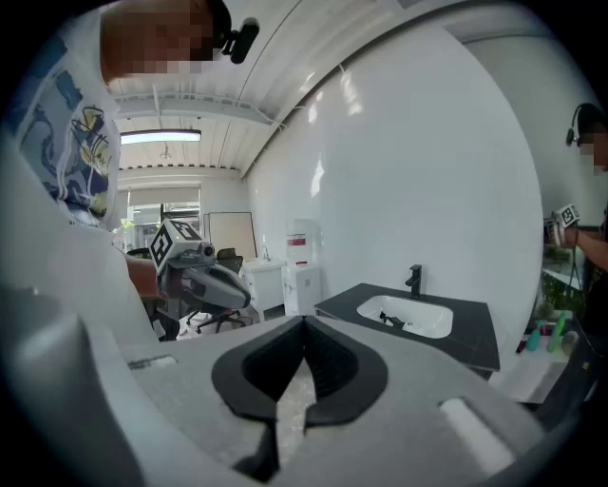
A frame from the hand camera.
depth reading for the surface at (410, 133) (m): 0.60
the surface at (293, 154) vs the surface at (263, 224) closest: surface at (293, 154)
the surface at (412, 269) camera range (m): 0.65
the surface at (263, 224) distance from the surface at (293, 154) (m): 1.28
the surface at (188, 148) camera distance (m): 1.79
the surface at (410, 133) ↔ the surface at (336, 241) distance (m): 0.91
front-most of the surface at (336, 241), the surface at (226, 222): surface at (336, 241)
